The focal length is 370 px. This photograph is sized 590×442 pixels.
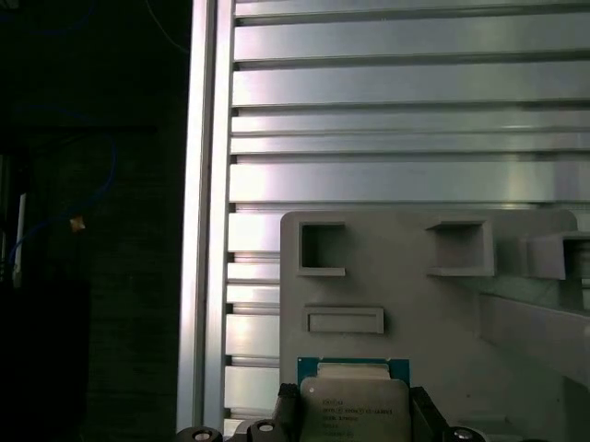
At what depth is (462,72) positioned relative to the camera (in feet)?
0.964

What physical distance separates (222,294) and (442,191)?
0.636 feet

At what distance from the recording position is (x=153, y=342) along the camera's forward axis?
1270 millimetres

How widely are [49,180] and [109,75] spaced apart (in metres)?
0.440

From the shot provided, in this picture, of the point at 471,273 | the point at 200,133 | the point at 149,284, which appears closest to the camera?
the point at 471,273

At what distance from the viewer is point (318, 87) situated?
0.307 metres

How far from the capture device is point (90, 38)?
1348 mm

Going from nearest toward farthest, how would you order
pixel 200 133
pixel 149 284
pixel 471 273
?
pixel 471 273 → pixel 200 133 → pixel 149 284

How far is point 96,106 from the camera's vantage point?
1328mm

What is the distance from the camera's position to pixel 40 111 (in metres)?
1.339

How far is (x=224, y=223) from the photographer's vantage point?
302mm

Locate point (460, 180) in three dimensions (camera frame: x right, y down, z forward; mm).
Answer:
(131, -36, 288)

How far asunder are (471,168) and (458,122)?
0.040 meters

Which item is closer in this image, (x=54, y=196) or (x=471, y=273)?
(x=471, y=273)

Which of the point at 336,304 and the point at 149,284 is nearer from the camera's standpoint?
the point at 336,304

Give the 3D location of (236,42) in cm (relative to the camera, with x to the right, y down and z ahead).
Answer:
(-5.2, -16.2, 31.9)

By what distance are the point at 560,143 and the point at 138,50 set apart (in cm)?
143.6

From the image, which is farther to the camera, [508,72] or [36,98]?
[36,98]

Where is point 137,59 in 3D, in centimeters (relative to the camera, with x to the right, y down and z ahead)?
(-57.9, -61.6, 133.0)

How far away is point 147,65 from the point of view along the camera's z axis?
4.352 feet

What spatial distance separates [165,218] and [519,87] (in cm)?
119.0

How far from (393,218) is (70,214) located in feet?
4.449

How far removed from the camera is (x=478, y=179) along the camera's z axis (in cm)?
28.7
